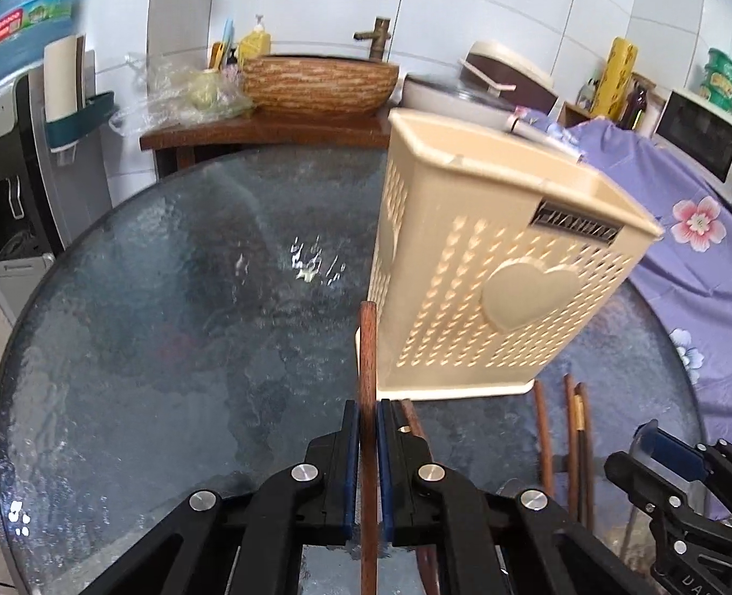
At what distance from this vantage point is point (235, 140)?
0.610 m

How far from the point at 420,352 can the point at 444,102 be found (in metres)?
0.650

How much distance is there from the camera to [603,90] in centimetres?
77.0

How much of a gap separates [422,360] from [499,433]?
0.083 m

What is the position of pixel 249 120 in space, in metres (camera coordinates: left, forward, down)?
(0.256, 0.628, -0.398)

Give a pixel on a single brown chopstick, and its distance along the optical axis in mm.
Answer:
(368, 370), 122 mm

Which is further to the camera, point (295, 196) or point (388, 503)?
point (295, 196)

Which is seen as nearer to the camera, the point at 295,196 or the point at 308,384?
the point at 308,384

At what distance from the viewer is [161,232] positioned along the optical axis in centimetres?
30.3

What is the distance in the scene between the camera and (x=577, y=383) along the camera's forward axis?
0.788 ft

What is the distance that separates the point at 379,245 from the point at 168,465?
17.7 cm

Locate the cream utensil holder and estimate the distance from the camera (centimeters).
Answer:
(500,285), 13.7 centimeters

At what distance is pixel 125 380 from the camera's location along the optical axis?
18.2cm

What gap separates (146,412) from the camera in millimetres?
170

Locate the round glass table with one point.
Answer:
(166, 338)

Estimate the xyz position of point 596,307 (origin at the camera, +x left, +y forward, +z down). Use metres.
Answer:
(-0.135, 0.160, 0.003)

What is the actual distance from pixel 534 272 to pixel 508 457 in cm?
12.9

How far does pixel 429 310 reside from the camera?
0.149m

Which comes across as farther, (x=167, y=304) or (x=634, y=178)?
(x=634, y=178)

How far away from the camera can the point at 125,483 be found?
13.3 cm
